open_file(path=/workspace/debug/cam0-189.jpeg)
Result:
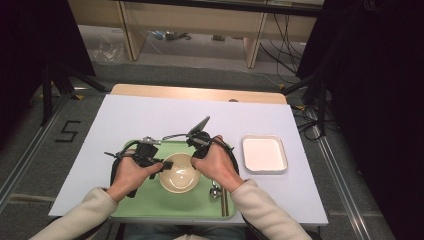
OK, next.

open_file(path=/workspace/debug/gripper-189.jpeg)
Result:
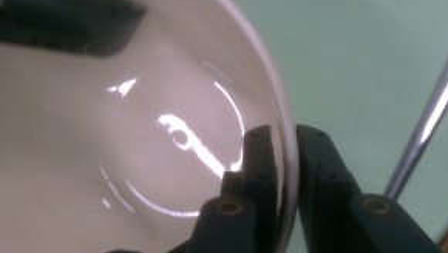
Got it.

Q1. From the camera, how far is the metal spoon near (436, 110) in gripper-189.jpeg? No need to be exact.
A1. 147 millimetres

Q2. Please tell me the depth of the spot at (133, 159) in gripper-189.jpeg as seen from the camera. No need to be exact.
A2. 171 millimetres

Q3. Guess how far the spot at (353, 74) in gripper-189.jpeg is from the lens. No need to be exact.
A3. 156 millimetres

